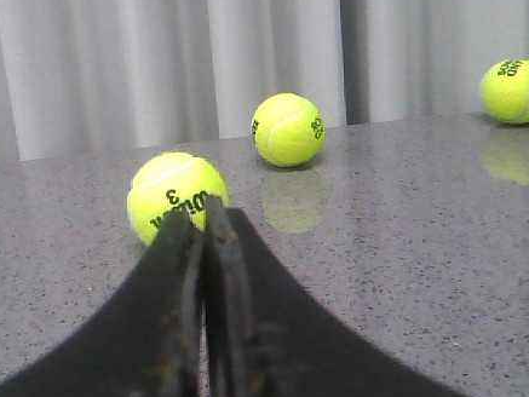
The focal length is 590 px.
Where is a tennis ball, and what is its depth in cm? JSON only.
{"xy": [177, 182], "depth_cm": 38.3}
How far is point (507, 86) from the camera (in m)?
0.587
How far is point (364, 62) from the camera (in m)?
0.682
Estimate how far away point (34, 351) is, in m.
0.310
